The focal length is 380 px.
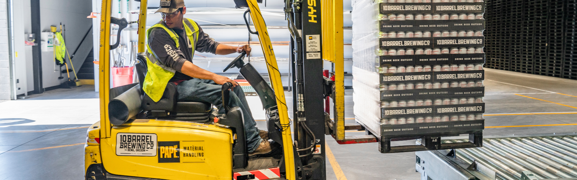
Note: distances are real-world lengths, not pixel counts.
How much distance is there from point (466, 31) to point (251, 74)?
185 cm

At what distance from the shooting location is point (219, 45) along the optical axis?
3832 millimetres

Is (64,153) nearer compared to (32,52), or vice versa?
(64,153)

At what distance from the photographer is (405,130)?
316cm

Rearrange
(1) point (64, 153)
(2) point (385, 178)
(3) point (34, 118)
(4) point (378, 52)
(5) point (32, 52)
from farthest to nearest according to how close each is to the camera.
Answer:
(5) point (32, 52), (3) point (34, 118), (1) point (64, 153), (2) point (385, 178), (4) point (378, 52)

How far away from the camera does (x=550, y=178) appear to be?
3262mm

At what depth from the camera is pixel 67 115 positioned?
9.12 m

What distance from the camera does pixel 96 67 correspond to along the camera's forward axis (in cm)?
1276

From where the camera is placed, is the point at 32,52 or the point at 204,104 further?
the point at 32,52

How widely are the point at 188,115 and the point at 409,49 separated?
6.44 feet

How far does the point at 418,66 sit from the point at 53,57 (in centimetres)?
1450

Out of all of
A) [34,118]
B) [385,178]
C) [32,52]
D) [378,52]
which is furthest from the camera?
[32,52]

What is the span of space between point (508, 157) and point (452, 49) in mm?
1566

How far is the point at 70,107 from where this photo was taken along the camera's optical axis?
10.1 m

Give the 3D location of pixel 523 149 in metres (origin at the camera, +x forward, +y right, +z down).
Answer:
(4.11, 2.58, 0.65)

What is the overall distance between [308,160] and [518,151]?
2391 millimetres

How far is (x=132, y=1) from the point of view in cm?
1295

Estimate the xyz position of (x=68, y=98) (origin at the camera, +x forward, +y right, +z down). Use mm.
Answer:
(11789, -6911, 266)

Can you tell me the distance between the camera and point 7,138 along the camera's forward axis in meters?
6.91

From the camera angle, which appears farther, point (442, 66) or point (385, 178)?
point (385, 178)

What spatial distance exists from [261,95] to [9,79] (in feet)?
37.9

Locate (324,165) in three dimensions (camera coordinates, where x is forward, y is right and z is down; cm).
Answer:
(349, 33, 71)

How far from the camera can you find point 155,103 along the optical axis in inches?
127
